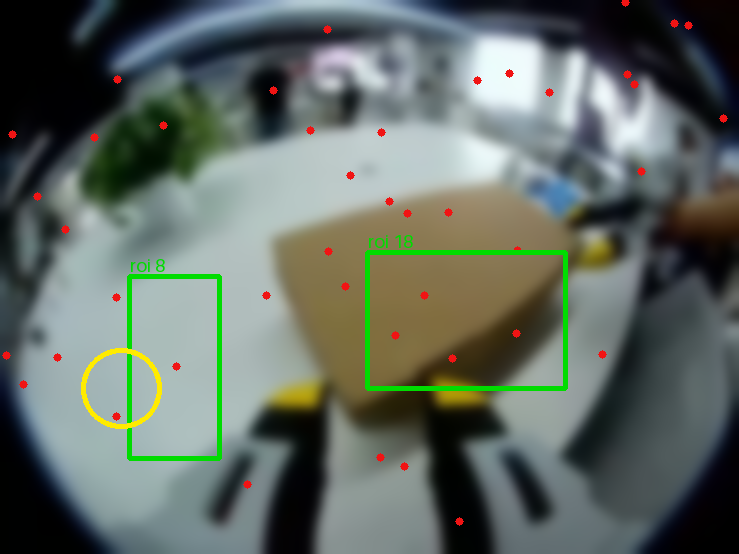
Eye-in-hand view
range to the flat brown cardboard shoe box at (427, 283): 151 millimeters
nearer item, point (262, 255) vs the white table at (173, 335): the white table at (173, 335)
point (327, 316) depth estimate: 133 millimeters
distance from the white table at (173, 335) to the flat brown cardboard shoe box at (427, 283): 295 millimeters
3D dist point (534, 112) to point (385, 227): 5160 millimeters
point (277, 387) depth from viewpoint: 187 millimeters
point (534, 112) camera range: 3144 millimeters
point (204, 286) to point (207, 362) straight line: 121 millimeters
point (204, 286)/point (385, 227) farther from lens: point (204, 286)
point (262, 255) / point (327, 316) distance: 230 millimeters
